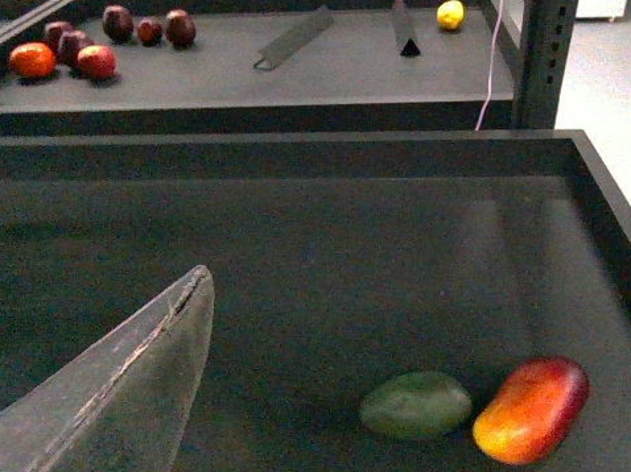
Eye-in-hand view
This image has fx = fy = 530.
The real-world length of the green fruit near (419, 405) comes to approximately 10 cm.
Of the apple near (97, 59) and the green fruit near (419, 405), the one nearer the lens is the green fruit.
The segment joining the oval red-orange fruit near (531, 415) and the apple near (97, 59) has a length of 115 cm.
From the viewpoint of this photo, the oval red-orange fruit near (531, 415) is 45 cm away.
